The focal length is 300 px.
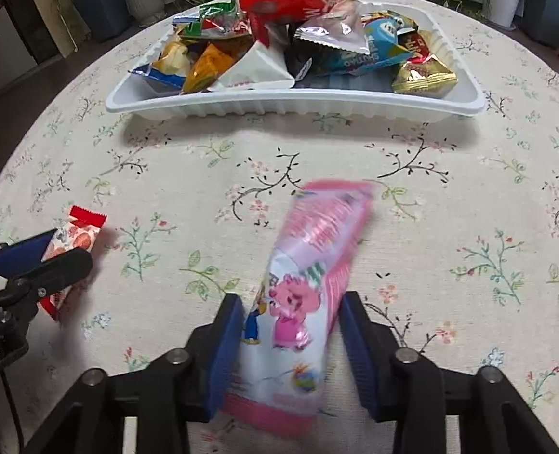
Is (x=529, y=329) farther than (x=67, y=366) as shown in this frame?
No

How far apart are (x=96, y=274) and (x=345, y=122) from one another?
0.595 feet

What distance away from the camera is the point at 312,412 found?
9.8cm

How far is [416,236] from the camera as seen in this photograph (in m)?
0.136

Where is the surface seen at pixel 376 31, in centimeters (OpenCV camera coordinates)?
(6.4, -13.3, 16.0)

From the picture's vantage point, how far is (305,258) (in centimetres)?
11.5

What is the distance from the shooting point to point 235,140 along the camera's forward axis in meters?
0.182

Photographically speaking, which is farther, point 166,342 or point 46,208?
point 46,208

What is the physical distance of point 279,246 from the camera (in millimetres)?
121

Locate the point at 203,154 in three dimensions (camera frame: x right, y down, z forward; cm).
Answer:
(-4.9, -4.6, 18.3)

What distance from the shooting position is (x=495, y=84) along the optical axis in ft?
0.626

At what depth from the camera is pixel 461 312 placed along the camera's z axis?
0.113 metres

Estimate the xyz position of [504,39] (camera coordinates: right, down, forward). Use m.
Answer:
(0.286, -0.241, 0.236)

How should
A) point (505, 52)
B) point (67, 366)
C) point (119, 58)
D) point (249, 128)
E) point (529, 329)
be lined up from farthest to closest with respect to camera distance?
1. point (119, 58)
2. point (505, 52)
3. point (249, 128)
4. point (67, 366)
5. point (529, 329)

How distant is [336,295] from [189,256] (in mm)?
77

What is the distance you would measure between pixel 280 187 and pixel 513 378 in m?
0.157

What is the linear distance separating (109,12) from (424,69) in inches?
98.91

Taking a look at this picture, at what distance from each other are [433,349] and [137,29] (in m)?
2.572

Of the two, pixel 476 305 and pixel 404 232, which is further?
pixel 404 232

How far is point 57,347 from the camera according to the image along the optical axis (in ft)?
0.419

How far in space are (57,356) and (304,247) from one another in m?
0.157

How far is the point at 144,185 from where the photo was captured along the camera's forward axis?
179mm

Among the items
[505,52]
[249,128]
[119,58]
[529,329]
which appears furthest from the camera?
[119,58]
